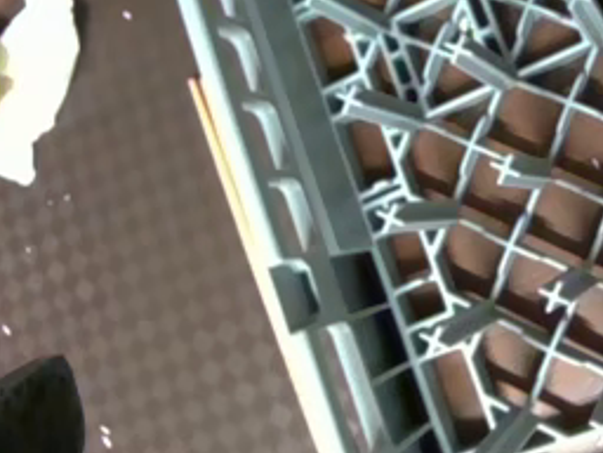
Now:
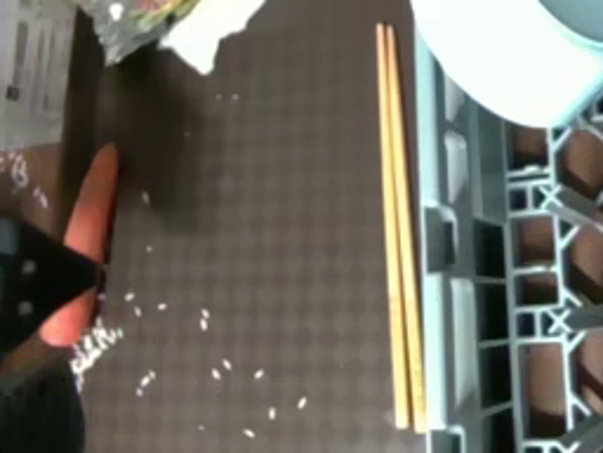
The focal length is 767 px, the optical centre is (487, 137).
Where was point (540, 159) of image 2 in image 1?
[388, 171]
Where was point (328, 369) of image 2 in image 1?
[245, 445]
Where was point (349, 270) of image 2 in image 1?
[236, 339]
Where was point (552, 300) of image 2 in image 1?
[441, 309]
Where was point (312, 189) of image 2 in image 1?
[174, 269]
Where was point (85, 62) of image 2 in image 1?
out of view
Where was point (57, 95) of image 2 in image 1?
out of view
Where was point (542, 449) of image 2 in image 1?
out of view
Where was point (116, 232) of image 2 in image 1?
out of view
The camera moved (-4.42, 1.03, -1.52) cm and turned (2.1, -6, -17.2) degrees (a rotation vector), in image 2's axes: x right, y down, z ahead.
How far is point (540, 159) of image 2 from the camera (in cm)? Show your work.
Same point in image 1: (388, 171)
Lens distortion: small
Without the rotation = (388, 171) rotated by (-2.1, 6, 17.2) degrees = (458, 180)
Shift in x = 458 - 540 = -82 px
Pixels from centre = 458 - 487 = -29 px
Depth = (focal length * move right - pixels from centre * move ahead) / shift = (767 * (-4.42) - (-29) * (-1.52)) / (-82) = (-3390.14 - 44.08) / (-82) = -3434.22 / (-82) = 41.9 cm
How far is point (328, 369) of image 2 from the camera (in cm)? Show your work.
Same point in image 1: (245, 445)
Lens distortion: small
Without the rotation = (245, 445) rotated by (-2.1, 6, 17.2) degrees = (245, 395)
Shift in x = 245 - 328 = -83 px
Pixels from centre = 245 - 487 = -242 px
Depth = (focal length * move right - pixels from centre * move ahead) / shift = (767 * (-4.42) - (-242) * (-1.52)) / (-83) = (-3390.14 - 367.84) / (-83) = -3757.98 / (-83) = 45.3 cm
